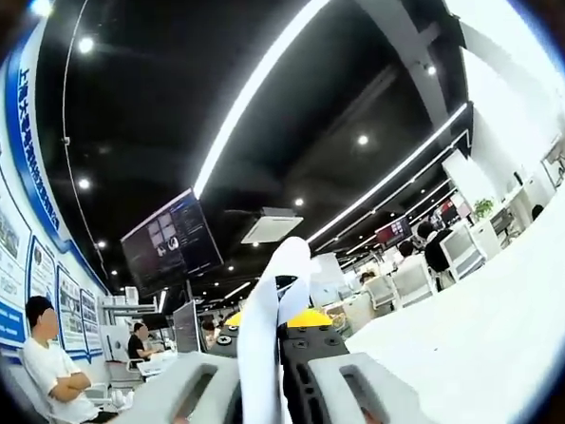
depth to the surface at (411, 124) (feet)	9
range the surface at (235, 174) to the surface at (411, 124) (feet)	10
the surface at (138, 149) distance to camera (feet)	6
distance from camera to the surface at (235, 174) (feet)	9
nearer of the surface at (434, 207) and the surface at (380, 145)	surface at (380, 145)
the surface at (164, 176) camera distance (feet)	8
